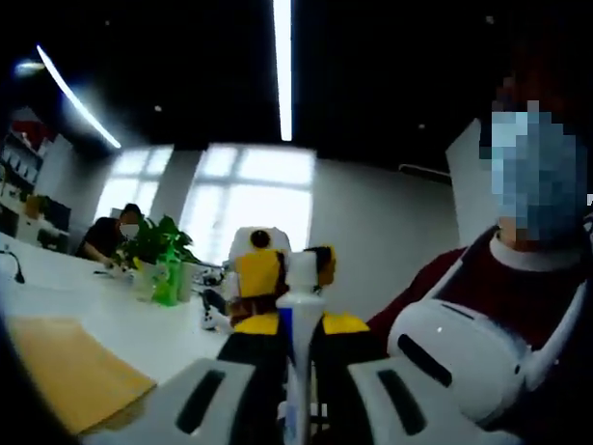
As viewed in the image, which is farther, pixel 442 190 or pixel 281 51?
pixel 442 190

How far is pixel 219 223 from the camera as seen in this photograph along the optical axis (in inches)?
97.54

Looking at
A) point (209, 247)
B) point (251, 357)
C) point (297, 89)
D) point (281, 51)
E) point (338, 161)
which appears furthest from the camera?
point (338, 161)

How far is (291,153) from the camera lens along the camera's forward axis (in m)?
2.770

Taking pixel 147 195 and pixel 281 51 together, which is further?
pixel 147 195

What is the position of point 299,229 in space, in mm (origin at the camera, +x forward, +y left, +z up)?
(2450, -35, -81)

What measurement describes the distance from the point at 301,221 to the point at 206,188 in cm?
141.0

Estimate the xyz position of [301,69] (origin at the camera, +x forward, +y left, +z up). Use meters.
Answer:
(1.736, -0.040, 1.670)

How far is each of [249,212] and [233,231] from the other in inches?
11.97

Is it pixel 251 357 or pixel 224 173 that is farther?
pixel 224 173

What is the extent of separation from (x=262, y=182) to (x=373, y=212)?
1.514 meters

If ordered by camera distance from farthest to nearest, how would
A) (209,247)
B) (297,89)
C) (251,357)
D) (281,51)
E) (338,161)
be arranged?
(338,161), (209,247), (297,89), (281,51), (251,357)

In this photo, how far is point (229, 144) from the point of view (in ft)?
9.328

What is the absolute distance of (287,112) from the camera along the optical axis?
76.80 inches

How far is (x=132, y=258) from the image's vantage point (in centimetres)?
65.9

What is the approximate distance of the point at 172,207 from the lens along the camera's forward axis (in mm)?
2528

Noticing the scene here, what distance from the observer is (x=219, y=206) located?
2.548 metres

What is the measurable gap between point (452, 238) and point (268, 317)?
326.0 cm

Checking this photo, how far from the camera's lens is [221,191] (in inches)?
102.75

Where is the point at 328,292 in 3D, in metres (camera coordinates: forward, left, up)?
(2.208, -0.364, -0.810)

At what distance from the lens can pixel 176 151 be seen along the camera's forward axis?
9.256 ft

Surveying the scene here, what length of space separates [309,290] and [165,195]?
3.217 m

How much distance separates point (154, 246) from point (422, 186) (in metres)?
3.219
